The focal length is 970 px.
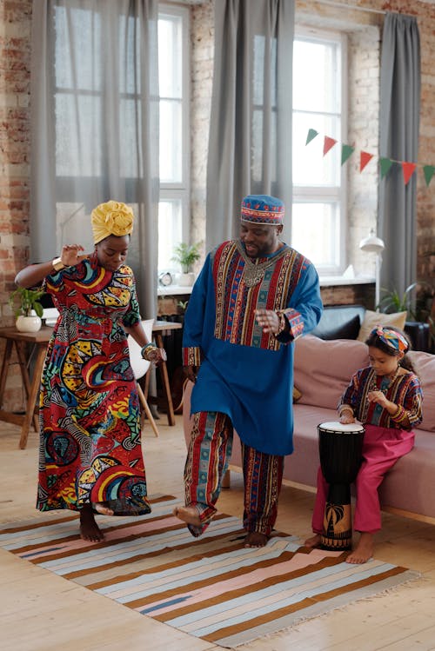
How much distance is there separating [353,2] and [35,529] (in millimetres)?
5662

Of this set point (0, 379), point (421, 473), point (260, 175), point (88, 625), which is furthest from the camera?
point (260, 175)

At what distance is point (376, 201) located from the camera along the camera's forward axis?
8516mm

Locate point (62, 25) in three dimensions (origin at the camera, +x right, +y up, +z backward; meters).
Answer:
(-1.01, 1.95, -6.31)

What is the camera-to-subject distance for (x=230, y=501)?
183 inches

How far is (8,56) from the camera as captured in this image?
20.4 feet

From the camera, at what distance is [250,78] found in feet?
24.0

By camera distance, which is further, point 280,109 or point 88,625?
point 280,109

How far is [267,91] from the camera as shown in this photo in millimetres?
7445

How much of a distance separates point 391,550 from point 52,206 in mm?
3417

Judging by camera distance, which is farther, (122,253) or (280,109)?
(280,109)

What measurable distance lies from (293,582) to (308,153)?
5480mm

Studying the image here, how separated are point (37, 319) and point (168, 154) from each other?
206 centimetres

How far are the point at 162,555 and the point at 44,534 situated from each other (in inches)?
23.0

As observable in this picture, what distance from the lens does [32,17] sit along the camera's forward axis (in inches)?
243

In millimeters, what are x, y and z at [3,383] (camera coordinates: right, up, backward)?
(-1375, -375, -6238)

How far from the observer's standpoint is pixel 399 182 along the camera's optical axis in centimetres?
847

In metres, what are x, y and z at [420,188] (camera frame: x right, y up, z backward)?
(1.86, 1.26, -8.88)

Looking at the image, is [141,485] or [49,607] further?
[141,485]

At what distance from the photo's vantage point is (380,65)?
836 cm

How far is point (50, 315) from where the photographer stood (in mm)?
6504

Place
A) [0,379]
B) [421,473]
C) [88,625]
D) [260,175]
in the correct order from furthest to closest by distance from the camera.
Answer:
[260,175] → [0,379] → [421,473] → [88,625]

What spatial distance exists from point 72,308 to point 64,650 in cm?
140
